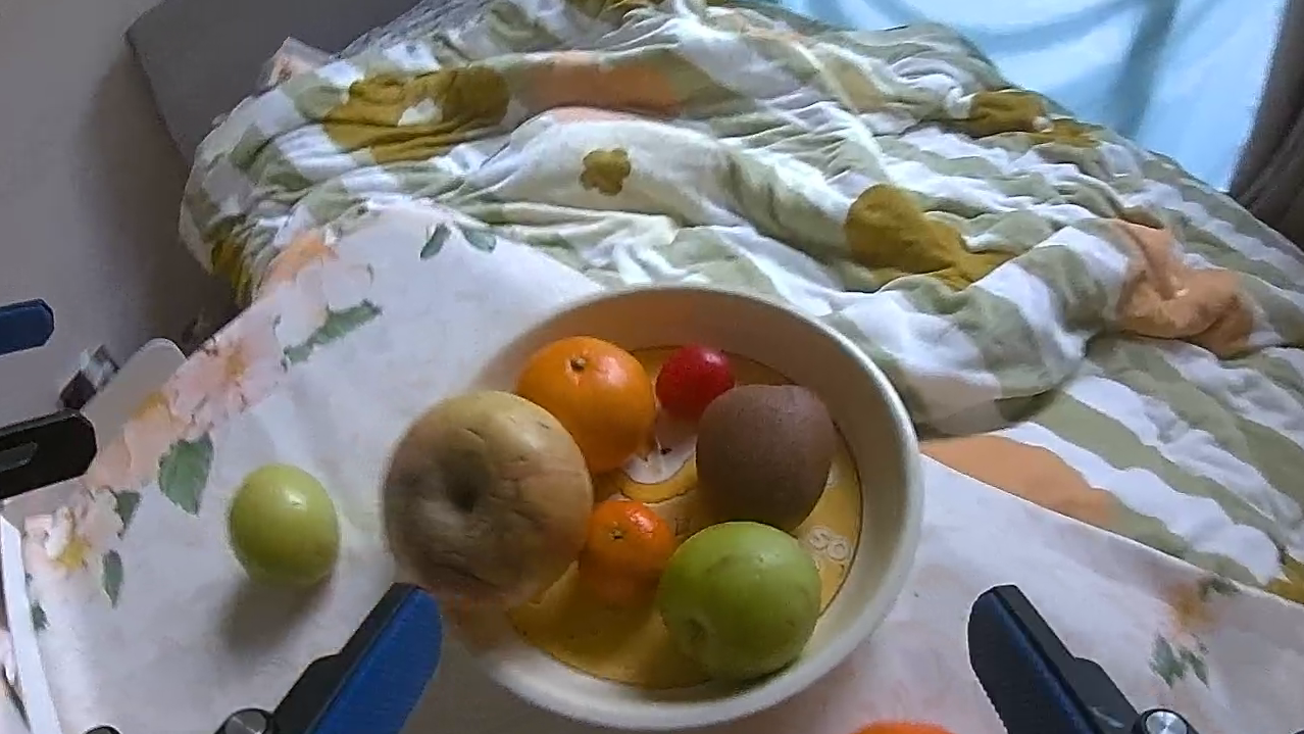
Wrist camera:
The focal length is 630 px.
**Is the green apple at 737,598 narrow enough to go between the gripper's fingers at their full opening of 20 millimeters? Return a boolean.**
False

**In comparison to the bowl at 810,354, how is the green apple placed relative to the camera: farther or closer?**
Closer.

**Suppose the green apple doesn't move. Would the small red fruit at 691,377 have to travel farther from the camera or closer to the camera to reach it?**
Closer.

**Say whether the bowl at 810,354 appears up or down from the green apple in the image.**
Up.

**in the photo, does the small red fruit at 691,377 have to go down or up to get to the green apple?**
Down.

